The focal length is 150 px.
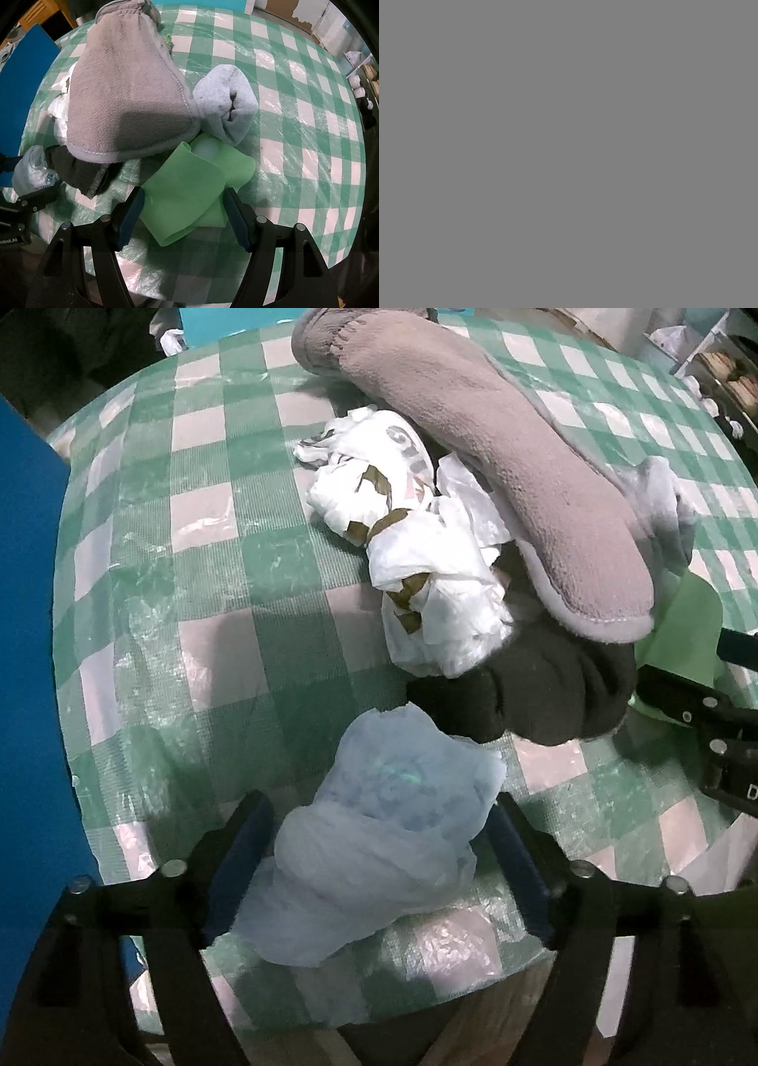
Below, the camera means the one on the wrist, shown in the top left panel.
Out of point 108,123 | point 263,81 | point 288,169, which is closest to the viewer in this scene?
point 108,123

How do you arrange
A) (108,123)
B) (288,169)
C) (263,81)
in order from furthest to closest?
(263,81)
(288,169)
(108,123)

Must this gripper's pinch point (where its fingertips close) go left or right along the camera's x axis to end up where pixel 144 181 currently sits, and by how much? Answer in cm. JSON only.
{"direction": "left", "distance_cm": 3.6}

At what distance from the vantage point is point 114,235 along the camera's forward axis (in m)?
0.06

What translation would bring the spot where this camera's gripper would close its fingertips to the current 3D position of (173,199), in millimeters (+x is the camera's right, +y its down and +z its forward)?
(-8, -3, -28)

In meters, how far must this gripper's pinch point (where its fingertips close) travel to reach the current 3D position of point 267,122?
0.11

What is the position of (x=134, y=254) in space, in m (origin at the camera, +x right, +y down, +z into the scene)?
(-0.042, 0.087, 0.098)

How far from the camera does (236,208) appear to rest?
84mm

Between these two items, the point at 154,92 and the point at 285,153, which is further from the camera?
the point at 285,153

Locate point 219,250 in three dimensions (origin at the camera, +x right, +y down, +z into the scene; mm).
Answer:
(31, 83, 101)

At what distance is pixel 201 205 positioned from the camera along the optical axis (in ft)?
0.32

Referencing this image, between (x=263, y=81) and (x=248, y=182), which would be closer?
(x=248, y=182)

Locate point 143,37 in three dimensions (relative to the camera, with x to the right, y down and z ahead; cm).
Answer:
(-3.9, -11.3, 10.6)

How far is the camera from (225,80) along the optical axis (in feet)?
0.31

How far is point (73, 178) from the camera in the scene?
94 mm

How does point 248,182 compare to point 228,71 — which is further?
point 248,182

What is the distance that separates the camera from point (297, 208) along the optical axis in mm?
111

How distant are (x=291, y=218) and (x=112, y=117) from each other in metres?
0.18

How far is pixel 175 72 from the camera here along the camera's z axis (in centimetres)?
11.2

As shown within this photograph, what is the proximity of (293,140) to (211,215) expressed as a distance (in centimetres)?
12.1

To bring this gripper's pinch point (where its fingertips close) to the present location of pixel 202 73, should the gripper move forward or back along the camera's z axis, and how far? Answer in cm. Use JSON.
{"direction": "forward", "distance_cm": 1.9}

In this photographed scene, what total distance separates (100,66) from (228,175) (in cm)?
13.2

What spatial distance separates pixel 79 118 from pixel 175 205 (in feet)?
0.30

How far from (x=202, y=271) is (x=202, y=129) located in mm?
120

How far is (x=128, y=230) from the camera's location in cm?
7.3

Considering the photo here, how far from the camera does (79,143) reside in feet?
0.27
